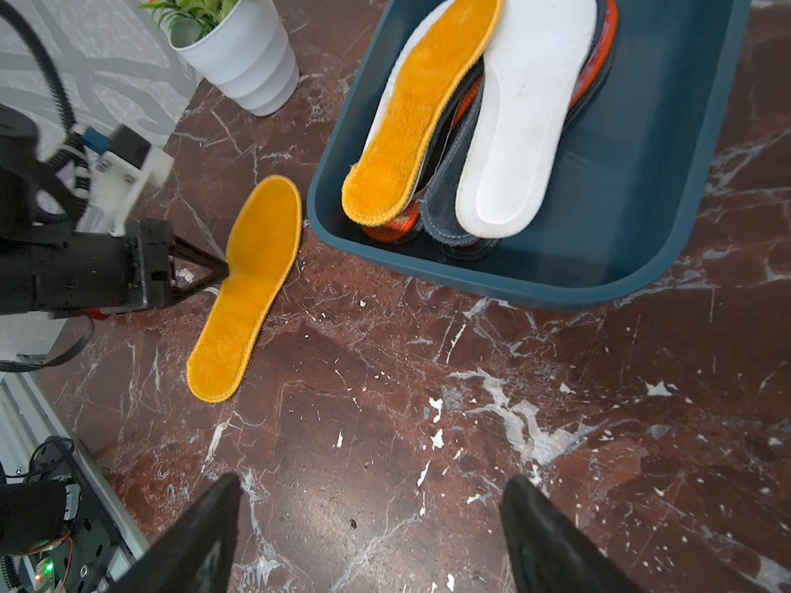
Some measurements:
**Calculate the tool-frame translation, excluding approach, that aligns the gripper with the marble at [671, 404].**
right: 18.2 cm and down: 5.5 cm

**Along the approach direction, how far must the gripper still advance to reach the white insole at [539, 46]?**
24.8 cm

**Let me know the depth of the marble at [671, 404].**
20.1 cm

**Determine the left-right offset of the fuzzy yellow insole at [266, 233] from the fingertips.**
left: 12.2 cm

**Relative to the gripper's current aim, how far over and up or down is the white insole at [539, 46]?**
right: 12.9 cm and up: 13.5 cm

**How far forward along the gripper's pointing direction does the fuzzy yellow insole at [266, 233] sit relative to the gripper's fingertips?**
31.4 cm

